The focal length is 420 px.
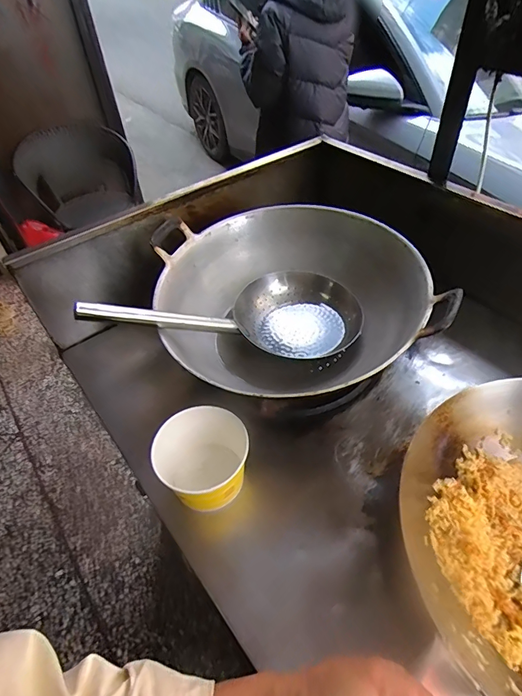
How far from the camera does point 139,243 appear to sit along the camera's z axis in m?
0.68

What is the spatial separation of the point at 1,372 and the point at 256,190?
1279 millimetres

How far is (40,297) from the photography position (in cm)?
63.1

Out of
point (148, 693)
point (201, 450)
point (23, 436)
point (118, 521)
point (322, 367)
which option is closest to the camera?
point (148, 693)

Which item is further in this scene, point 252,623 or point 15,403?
point 15,403

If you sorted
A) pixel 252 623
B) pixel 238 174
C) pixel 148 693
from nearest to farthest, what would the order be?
pixel 148 693
pixel 252 623
pixel 238 174

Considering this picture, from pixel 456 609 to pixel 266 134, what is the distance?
1.47m

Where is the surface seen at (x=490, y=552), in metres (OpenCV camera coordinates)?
(0.247, 0.220, 0.448)

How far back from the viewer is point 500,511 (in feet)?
1.55

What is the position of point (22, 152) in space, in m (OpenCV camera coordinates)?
(-0.865, -0.707, 1.511)

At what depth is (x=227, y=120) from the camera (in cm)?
252.7

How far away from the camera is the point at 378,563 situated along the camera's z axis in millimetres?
480

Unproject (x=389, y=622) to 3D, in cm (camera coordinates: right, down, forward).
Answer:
(13.7, 29.4, 44.4)

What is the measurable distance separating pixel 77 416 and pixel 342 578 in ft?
4.03

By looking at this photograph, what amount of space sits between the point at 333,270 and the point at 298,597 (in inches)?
18.12

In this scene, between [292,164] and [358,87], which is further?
[358,87]

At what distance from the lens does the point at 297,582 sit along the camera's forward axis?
0.47m

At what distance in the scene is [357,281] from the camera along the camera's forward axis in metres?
0.65

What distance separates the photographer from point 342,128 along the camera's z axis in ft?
4.85

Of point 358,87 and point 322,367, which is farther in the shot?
point 358,87

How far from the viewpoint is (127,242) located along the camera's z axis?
2.175 ft

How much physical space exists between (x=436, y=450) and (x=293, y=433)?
19.2 centimetres

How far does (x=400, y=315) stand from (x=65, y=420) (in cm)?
124.3
